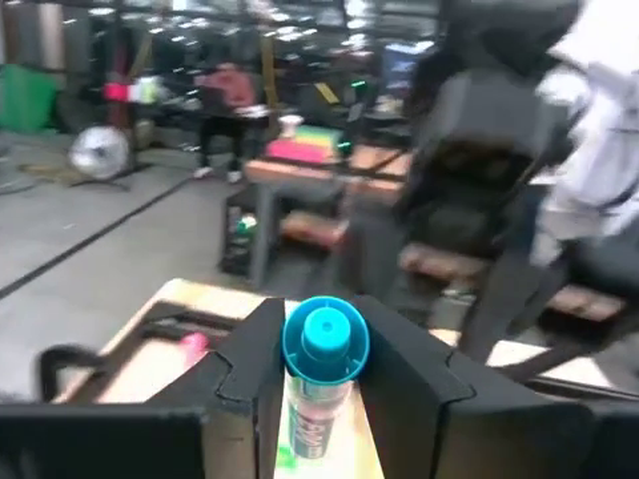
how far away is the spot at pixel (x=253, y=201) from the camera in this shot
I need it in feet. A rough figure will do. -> around 8 feet
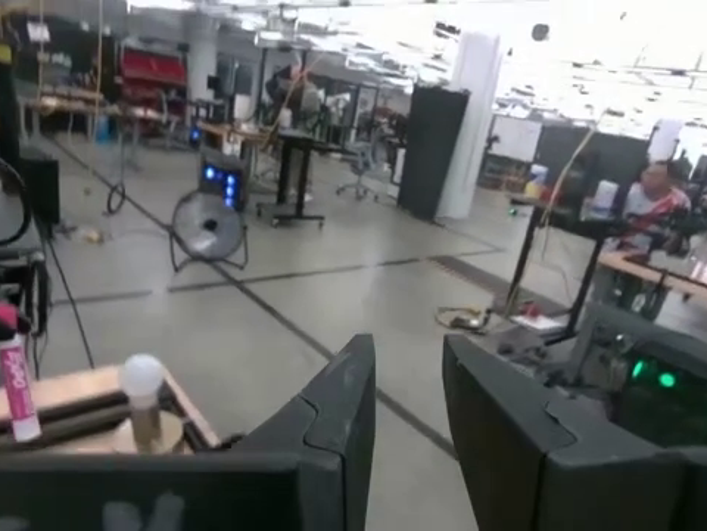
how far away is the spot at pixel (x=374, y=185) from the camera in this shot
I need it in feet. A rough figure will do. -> around 21 feet
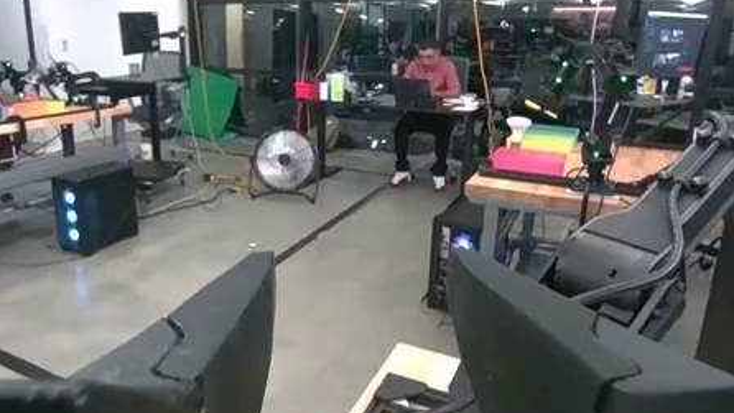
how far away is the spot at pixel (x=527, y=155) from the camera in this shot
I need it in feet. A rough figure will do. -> around 7 feet
